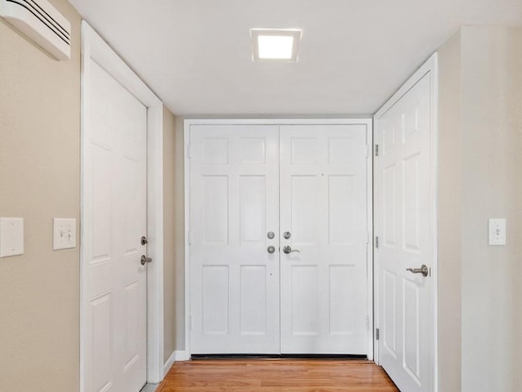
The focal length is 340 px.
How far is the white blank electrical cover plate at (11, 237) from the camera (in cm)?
109.3
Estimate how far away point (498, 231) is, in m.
1.604
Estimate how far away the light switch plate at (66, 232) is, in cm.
137.2
